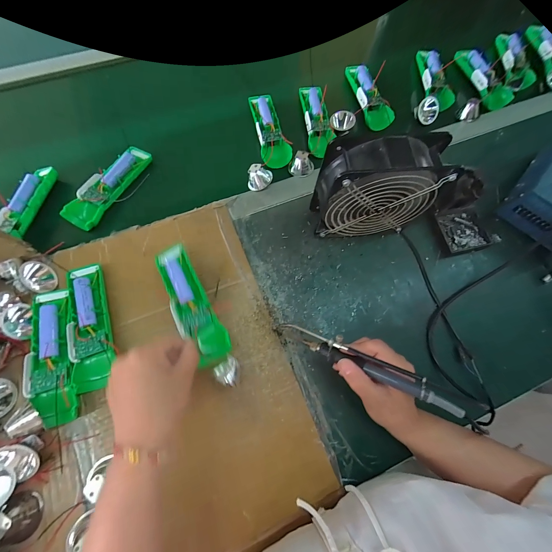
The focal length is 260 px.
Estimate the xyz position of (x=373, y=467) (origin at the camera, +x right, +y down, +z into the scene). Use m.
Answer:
(0.117, 0.229, 0.307)

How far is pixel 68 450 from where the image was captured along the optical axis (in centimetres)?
28.9

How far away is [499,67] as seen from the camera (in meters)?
0.417

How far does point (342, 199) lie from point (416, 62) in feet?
1.261

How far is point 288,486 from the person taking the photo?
29.0 centimetres

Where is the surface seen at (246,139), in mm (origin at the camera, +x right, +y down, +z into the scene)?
(-65, -298, 557)

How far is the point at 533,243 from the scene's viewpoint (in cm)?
35.3

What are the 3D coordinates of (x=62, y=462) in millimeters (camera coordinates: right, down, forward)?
(-236, 206, 282)

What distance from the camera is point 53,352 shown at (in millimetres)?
299

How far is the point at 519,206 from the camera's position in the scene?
1.135 ft

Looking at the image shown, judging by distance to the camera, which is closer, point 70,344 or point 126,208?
point 70,344

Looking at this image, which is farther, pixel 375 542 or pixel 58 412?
pixel 58 412

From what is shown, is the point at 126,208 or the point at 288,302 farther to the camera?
the point at 126,208

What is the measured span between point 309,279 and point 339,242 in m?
0.078

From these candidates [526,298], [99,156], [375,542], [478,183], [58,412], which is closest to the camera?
[375,542]

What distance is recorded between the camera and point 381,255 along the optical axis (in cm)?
39.1

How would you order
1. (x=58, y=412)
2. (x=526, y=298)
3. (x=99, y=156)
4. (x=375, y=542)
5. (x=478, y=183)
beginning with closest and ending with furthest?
(x=375, y=542) → (x=58, y=412) → (x=478, y=183) → (x=526, y=298) → (x=99, y=156)

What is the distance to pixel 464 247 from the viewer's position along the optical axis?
379 millimetres

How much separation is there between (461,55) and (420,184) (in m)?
0.354

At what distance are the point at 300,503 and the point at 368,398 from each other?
0.391ft

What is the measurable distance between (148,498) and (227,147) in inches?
23.26

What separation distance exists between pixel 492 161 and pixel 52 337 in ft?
2.244

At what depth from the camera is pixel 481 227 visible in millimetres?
378
